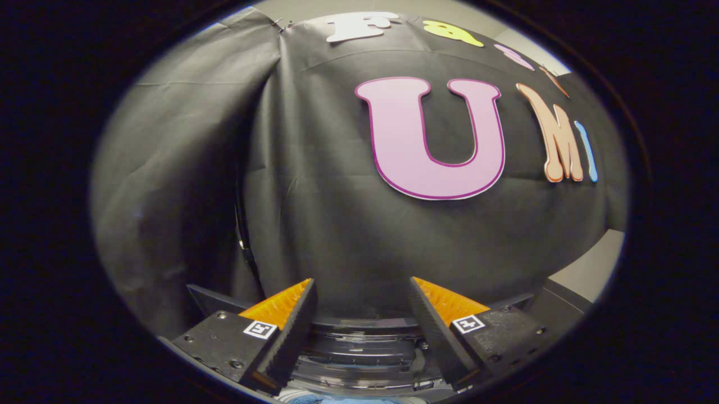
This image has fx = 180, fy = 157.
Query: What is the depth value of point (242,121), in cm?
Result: ~26.4 centimetres
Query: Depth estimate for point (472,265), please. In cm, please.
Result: ~30.6 centimetres
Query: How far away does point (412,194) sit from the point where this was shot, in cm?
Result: ~30.8 centimetres
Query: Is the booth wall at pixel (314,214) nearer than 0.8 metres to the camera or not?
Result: yes
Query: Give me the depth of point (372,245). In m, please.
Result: ~0.321 metres
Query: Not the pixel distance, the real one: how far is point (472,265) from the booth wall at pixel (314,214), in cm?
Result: ~32.5 centimetres
